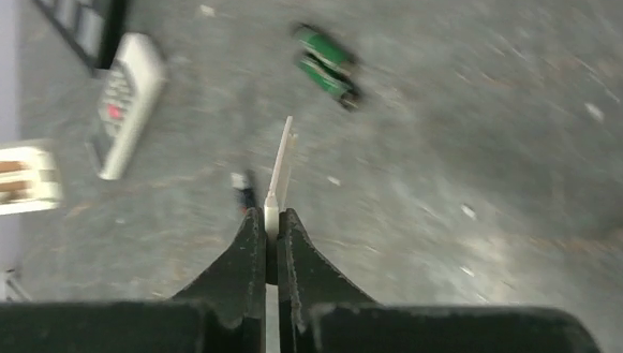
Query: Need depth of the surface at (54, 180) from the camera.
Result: 23.1 centimetres.
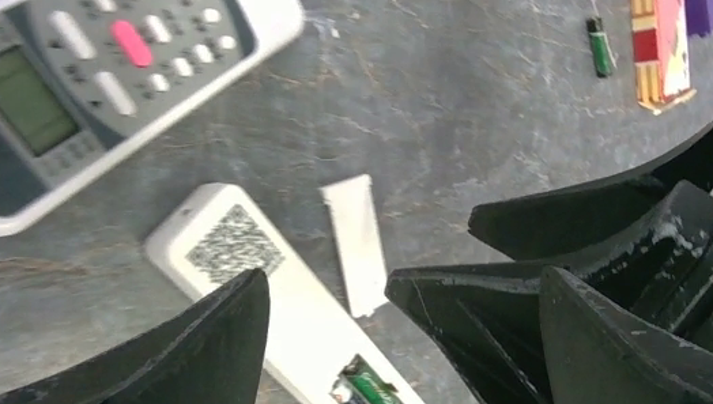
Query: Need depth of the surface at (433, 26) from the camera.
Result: 30.0 centimetres.
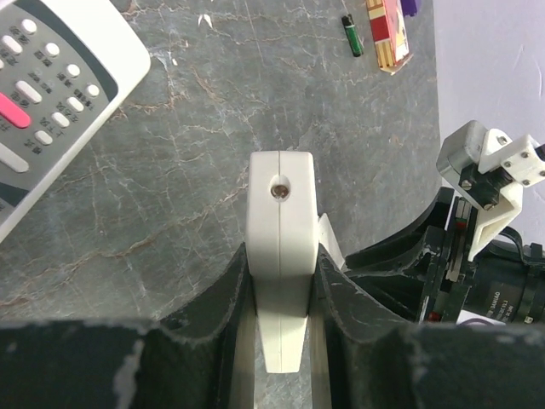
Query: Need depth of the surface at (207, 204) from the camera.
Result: 22.6 centimetres.
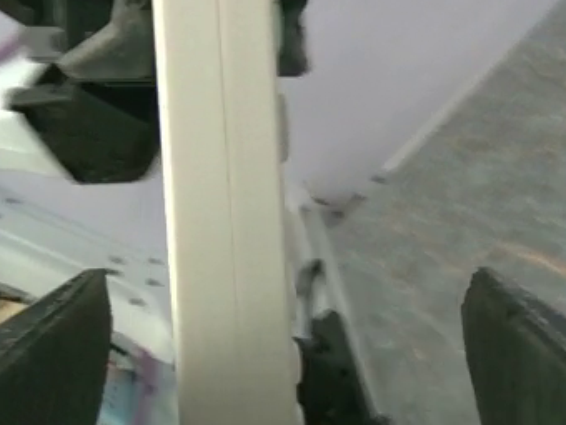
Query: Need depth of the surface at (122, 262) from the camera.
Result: 51.7 centimetres.
